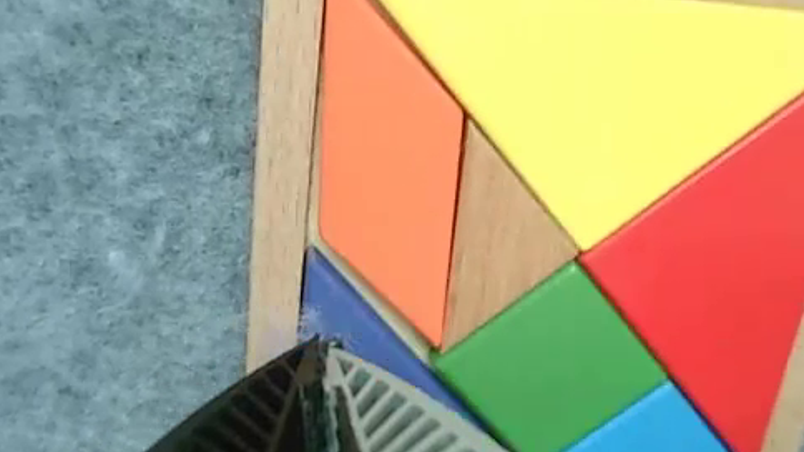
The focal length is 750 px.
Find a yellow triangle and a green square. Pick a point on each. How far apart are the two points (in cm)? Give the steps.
Yellow triangle: at (607, 93), depth: about 13.7 cm
Green square: at (555, 364), depth: about 15.4 cm
Gap across the image: about 5.2 cm
Depth gap = 15.4 - 13.7 = 1.7 cm
Total distance = sqrt(gap across the image^2 + depth gap^2) = sqrt(5.2^2 + 1.7^2) = 5.5 cm
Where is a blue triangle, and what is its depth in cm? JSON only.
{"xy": [658, 439], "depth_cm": 16.1}
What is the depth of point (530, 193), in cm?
14.3
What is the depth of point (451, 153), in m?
0.139
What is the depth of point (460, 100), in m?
0.136
